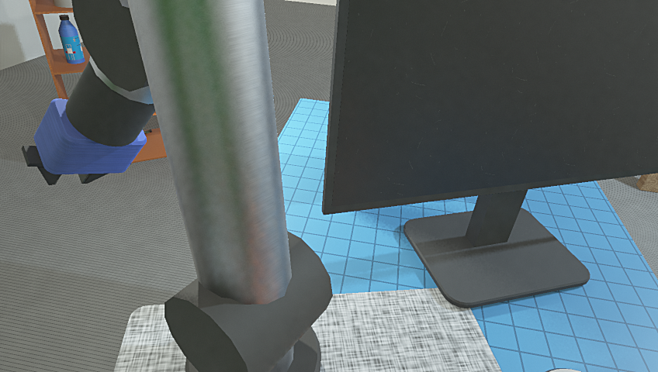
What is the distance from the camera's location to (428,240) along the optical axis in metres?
0.620

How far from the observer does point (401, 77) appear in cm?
41.6

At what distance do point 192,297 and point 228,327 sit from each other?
0.126ft

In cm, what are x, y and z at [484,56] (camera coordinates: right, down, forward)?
(15.4, -12.8, 42.8)

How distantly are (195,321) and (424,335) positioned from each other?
277 mm

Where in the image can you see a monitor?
(488,125)

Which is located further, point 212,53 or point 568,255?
point 568,255

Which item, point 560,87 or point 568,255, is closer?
point 560,87

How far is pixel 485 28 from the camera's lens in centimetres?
41.0

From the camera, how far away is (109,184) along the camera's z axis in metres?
1.708

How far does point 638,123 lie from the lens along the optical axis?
54.6cm

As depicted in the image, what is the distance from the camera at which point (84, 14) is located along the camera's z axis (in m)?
0.359

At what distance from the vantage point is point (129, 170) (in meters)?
1.797

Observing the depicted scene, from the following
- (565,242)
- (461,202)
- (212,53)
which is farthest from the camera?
(461,202)

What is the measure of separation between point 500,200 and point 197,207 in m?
0.423

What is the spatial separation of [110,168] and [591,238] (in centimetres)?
68.4

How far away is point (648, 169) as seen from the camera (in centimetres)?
60.7

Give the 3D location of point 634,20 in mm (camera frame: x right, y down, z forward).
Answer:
(320, -173, 453)
